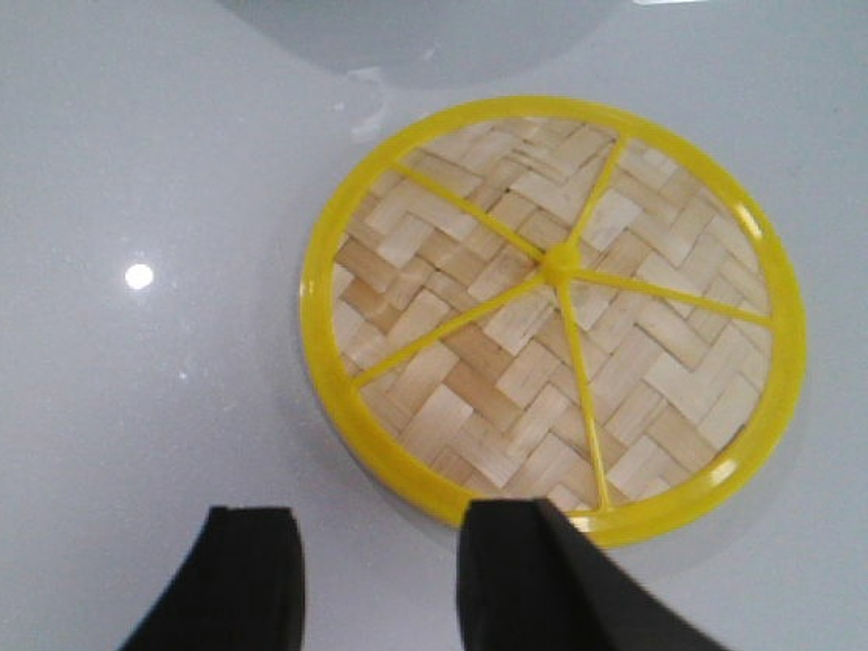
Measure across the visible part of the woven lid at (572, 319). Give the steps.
Actual size ~ 21.9 cm
Endpoints: (302, 283), (803, 351)
Size in the image = sqrt((803 - 302)**2 + (351 - 283)**2) = 506 px
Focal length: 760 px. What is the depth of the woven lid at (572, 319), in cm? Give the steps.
Distance from the camera = focal length * actual size / size in the image = 760 * 21.9 / 506 = 32.9 cm
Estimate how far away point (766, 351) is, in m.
0.33
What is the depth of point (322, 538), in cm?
31.9
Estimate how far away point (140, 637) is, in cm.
8.2
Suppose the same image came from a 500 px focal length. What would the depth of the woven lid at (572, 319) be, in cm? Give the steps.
Distance from the camera = focal length * actual size / size in the image = 500 * 21.9 / 506 = 21.6 cm
